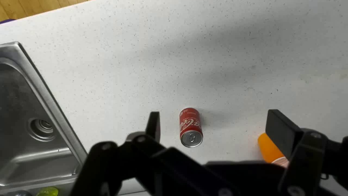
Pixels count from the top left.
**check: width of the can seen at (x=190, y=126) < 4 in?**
yes

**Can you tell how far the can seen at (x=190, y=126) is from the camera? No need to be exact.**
0.48 m

